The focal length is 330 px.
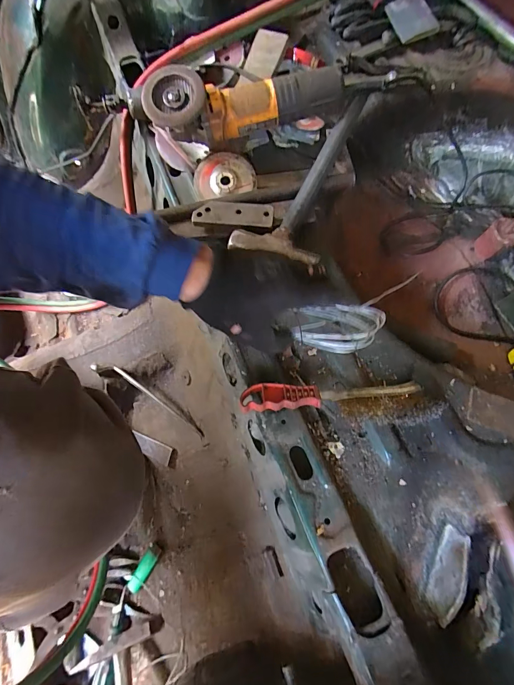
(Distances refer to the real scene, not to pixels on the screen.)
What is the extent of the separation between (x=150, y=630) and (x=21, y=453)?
51.3 cm

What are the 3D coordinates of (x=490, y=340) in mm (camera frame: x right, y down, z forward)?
(420, -4, 599)

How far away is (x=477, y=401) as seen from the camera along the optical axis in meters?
0.34

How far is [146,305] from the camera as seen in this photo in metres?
0.66

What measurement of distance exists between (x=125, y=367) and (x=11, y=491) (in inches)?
17.79

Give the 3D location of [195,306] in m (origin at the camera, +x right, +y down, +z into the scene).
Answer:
(-0.059, -0.035, 0.318)

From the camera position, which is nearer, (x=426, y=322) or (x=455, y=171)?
(x=426, y=322)

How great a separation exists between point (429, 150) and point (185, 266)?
709 millimetres

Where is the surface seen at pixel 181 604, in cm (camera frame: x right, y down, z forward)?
(-12.3, 42.8, 54.4)

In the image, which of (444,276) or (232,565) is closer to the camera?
(232,565)

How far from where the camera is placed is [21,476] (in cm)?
19.1

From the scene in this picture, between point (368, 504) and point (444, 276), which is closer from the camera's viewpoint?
point (368, 504)

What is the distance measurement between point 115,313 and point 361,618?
0.67 meters

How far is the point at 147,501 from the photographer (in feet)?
2.00

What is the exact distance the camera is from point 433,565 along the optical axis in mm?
351

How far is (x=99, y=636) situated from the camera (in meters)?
0.55

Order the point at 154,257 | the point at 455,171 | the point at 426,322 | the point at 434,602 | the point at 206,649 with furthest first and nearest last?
the point at 455,171 → the point at 426,322 → the point at 206,649 → the point at 434,602 → the point at 154,257

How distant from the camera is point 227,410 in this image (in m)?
0.51

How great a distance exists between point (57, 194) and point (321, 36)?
67.5 centimetres

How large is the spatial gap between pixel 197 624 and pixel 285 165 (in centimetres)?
75.1

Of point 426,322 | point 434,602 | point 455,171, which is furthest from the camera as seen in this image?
point 455,171

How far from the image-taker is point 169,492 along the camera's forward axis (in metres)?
0.60

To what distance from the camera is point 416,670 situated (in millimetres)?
281
